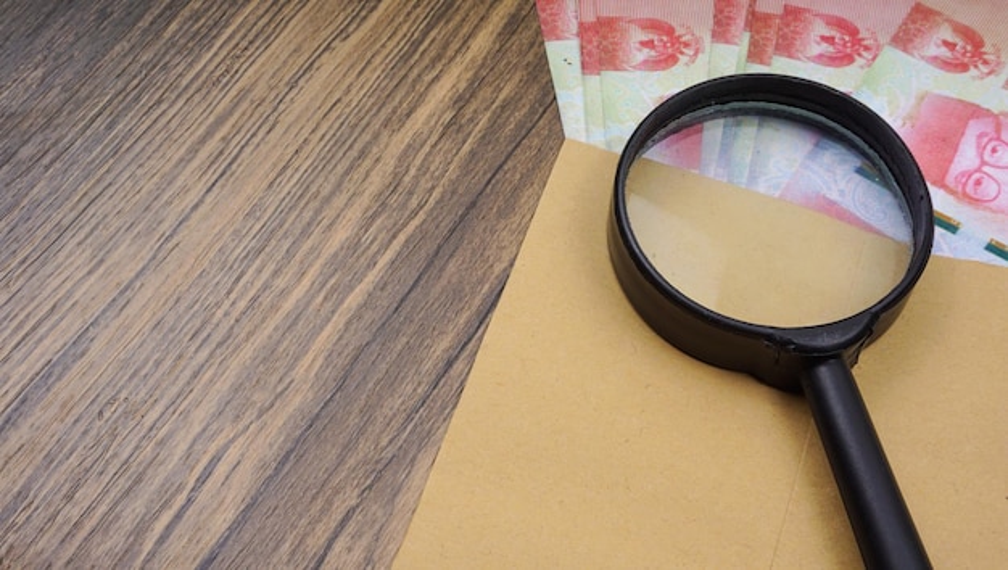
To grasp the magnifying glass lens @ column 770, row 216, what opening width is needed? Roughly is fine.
6 cm
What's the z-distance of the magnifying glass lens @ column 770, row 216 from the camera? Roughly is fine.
30 cm
